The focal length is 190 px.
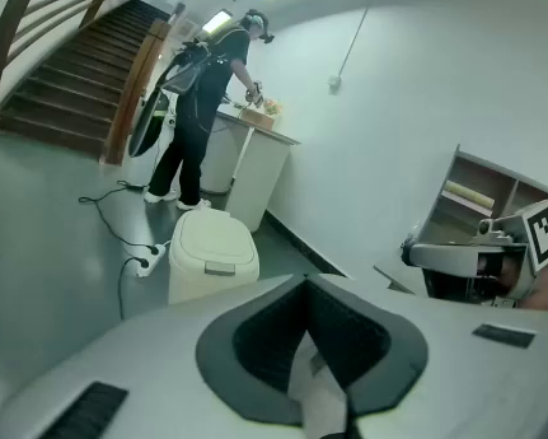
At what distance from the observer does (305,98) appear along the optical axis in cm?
147.8

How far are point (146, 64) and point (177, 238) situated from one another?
5.496ft

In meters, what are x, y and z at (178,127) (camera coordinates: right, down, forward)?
(-0.659, -0.578, 1.150)

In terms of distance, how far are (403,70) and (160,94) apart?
1.559m

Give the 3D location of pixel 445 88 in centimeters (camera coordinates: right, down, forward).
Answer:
(100.6, -74.0, 68.0)

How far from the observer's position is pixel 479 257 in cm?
13.4

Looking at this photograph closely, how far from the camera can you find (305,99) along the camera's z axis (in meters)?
1.478

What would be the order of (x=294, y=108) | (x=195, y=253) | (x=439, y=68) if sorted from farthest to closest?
(x=294, y=108) → (x=439, y=68) → (x=195, y=253)

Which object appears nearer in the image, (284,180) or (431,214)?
(431,214)

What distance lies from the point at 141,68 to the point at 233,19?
269.2 centimetres

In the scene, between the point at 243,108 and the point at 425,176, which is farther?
the point at 243,108

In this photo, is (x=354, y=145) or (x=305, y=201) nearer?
(x=354, y=145)

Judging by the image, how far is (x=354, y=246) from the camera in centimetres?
120.4

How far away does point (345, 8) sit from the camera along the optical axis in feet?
3.600

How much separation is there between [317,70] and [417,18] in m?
0.977

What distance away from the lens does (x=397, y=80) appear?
891mm

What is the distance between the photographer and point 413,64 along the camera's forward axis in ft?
2.582

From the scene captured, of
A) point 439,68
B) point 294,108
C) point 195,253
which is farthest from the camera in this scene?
point 294,108

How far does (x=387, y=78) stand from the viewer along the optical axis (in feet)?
3.081

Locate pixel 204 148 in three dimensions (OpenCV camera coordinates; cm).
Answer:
(-49.0, -46.7, 123.9)

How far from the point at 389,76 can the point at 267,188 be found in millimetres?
1200

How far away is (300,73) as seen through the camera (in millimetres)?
1524

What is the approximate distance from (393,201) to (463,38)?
1.229 m
